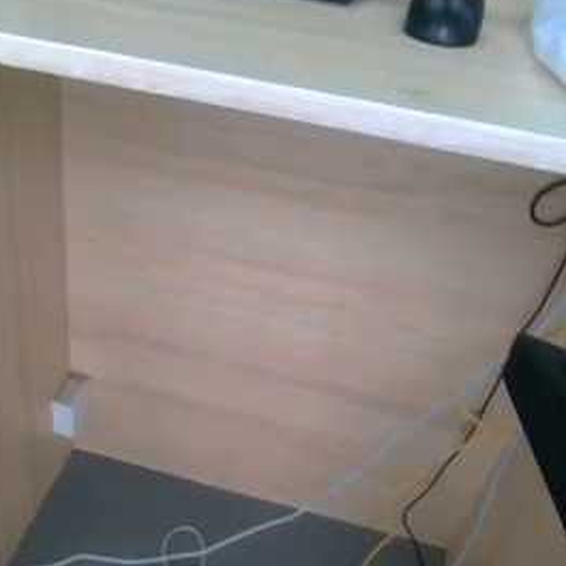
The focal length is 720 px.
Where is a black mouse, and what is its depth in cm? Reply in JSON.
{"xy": [436, 31], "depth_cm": 46.6}
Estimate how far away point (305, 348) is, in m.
1.079
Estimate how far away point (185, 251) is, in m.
1.019
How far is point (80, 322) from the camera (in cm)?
115.5
